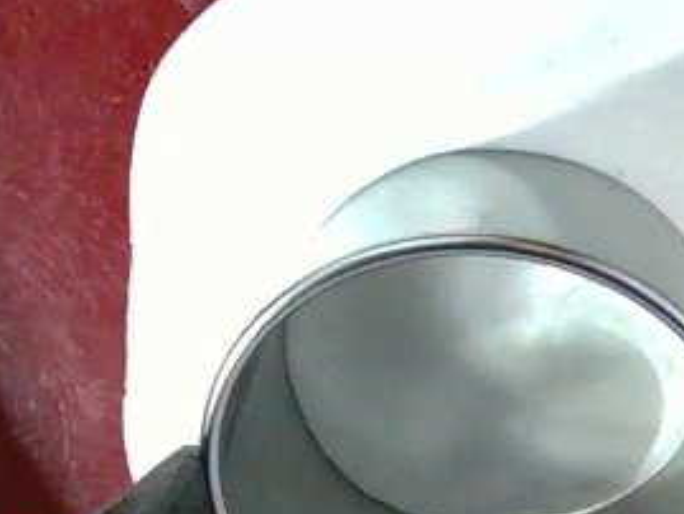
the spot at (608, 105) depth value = 14.5cm.
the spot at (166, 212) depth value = 16.4cm.
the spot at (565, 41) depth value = 14.3cm.
